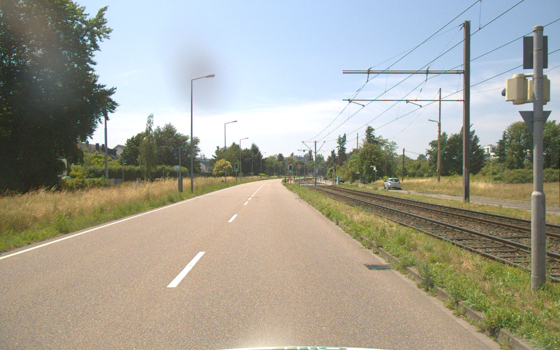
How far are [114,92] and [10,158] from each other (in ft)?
26.3

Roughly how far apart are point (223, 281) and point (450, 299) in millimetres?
3137

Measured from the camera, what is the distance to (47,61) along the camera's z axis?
30878mm

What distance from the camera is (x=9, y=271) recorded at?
24.8 feet

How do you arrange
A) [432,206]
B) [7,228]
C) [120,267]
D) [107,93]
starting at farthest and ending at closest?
[107,93], [432,206], [7,228], [120,267]

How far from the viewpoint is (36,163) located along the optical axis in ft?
109

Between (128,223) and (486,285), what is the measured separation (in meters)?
11.8

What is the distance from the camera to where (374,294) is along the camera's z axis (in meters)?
6.28

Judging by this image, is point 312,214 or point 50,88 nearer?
point 312,214

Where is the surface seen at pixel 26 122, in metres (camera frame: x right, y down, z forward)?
(-17.80, -3.25, 32.51)

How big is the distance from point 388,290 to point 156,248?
5270 millimetres

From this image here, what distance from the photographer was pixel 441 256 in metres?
8.32

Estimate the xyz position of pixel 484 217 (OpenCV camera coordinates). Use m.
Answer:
(8.96, 1.94, 21.16)

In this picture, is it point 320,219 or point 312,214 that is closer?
point 320,219

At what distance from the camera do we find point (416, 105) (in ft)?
90.5

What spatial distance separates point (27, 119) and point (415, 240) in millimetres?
30671

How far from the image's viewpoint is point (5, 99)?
30.0 meters

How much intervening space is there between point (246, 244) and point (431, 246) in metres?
3.97

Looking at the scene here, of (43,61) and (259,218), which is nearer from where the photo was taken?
(259,218)

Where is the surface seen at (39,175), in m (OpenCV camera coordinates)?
(-19.56, 0.24, 37.65)

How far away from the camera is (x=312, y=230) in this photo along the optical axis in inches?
528

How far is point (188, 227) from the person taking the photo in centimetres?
1395

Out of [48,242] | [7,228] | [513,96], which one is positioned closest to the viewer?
[513,96]
